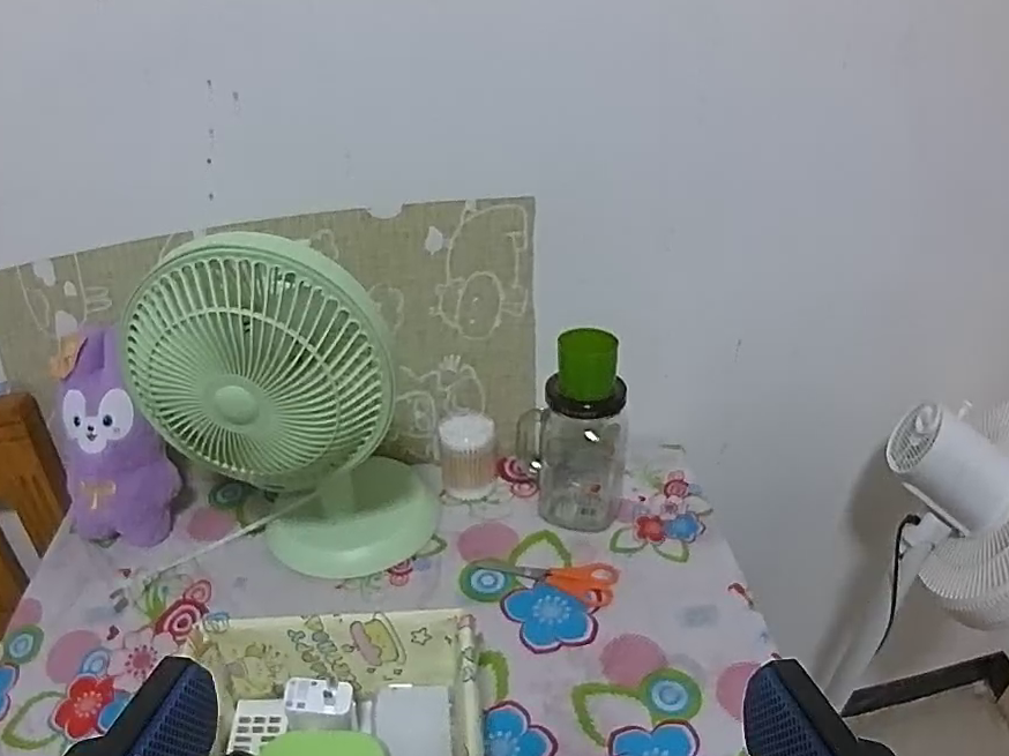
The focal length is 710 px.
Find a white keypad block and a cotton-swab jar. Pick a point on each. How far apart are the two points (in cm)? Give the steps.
White keypad block: at (254, 730), depth: about 47.2 cm
Cotton-swab jar: at (468, 458), depth: about 69.5 cm
Difference in the image plane: about 25.0 cm
Depth difference = 69.5 - 47.2 = 22.3 cm
Total distance = sqrt(difference in the image plane^2 + depth difference^2) = sqrt(25.0^2 + 22.3^2) = 33.5 cm
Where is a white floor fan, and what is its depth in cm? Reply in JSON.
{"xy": [993, 514], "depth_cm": 64.4}
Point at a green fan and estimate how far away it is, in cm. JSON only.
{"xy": [266, 387], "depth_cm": 47.3}
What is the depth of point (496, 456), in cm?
71.3
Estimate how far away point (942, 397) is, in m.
0.800
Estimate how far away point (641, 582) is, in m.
0.615
